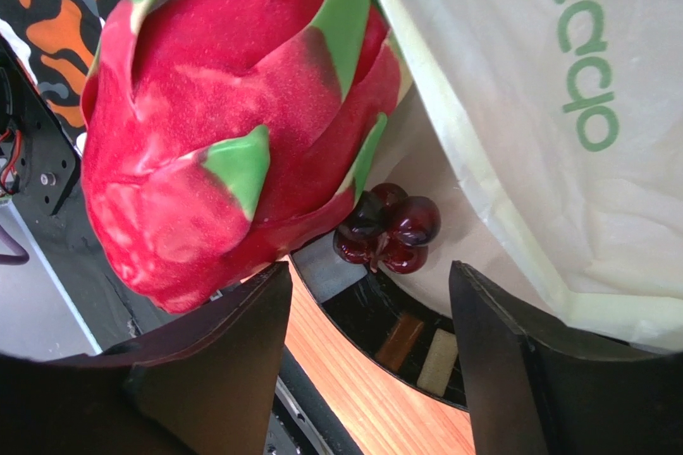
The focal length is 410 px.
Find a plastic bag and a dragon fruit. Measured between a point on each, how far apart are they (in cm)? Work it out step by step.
Plastic bag: pixel (601, 98), depth ≈ 13.6 cm
Dragon fruit: pixel (244, 92), depth ≈ 10.3 cm
Offset across the image ≈ 11.0 cm
Depth offset = 13.6 - 10.3 = 3.3 cm
Distance = √(offset across the image² + depth offset²) = √(11.0² + 3.3²) = 11.5 cm
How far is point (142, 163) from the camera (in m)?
0.107
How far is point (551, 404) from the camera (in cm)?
6.3
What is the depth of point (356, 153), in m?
0.129
